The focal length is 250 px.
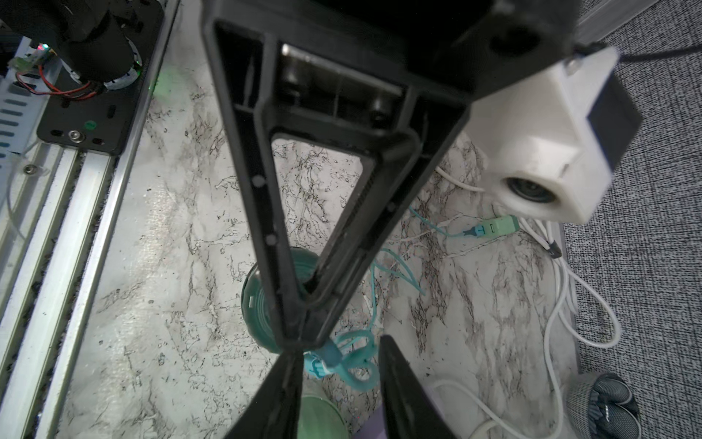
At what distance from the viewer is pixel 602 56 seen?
92mm

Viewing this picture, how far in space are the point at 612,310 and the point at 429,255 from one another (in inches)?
13.42

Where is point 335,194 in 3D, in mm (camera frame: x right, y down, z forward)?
(-10, -25, 352)

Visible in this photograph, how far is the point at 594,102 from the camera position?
0.092m

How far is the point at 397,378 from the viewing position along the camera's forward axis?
0.236 feet

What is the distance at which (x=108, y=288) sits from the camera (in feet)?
0.830

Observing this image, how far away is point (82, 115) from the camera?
0.880ft

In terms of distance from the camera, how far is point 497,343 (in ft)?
1.269

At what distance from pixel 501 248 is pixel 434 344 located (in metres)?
0.203

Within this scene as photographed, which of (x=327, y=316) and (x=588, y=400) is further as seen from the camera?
(x=588, y=400)

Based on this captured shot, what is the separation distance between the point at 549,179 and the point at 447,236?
0.328 m

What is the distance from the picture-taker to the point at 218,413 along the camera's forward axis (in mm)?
260

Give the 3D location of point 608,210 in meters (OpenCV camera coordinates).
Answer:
(0.490, -0.003, 0.449)

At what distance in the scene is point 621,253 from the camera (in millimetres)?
423

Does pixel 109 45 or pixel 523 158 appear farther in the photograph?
pixel 109 45

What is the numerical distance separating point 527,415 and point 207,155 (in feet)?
1.915

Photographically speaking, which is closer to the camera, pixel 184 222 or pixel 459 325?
pixel 184 222
